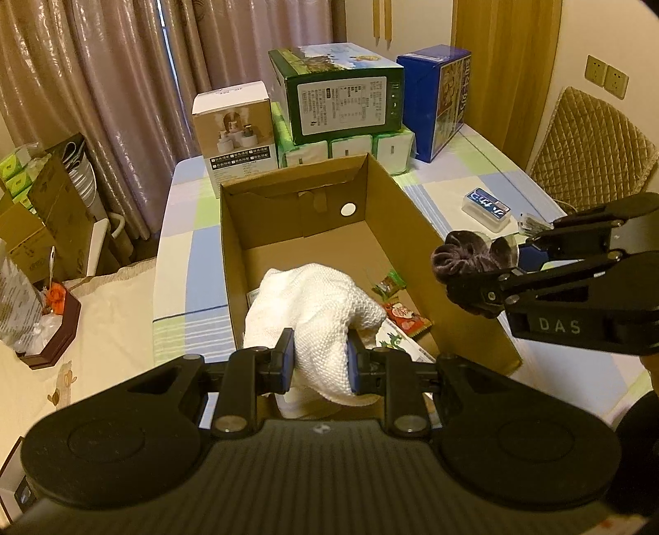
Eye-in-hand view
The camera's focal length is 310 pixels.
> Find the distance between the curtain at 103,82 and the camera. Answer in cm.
97.4 cm.
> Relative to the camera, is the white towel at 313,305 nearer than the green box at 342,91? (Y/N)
Y.
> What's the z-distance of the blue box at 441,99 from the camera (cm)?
52.0 cm.
